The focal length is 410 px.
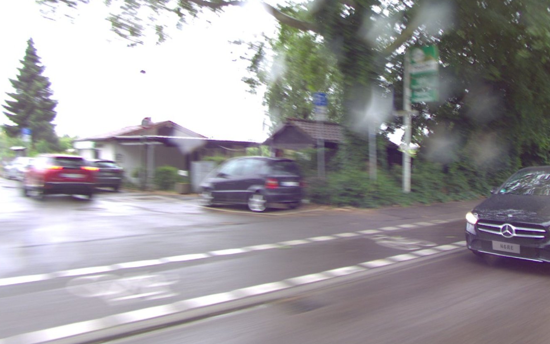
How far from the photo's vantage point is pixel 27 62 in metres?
33.2

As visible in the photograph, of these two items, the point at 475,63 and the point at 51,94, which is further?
the point at 51,94

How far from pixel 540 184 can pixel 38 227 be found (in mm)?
9595

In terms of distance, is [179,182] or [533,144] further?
[533,144]

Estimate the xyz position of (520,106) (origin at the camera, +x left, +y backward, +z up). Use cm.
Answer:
(-1006, -1616, 256)

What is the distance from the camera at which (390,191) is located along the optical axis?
12366 millimetres

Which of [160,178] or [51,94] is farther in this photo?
[51,94]

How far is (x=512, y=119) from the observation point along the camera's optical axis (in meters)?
17.1

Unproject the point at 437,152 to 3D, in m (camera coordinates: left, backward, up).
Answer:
(-6.60, -16.21, 0.76)

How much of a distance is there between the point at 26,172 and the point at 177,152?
43.2 feet

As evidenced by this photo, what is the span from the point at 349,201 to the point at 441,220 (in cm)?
305

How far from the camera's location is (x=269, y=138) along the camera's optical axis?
1920cm

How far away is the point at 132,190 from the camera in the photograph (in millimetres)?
18406

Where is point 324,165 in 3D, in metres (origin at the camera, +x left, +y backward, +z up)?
(-1.93, -15.72, 0.25)

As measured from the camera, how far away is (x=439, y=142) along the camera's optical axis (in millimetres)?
17117

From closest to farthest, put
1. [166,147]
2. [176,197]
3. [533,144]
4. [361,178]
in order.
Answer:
[361,178] → [176,197] → [533,144] → [166,147]

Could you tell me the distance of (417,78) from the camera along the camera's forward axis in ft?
43.0

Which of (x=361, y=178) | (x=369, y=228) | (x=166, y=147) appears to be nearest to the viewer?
(x=369, y=228)

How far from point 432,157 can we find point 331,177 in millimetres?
4304

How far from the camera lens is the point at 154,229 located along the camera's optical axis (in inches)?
301

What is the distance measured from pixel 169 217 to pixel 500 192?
6.72 m

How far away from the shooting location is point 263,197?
38.2 ft

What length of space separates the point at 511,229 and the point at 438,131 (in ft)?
35.6
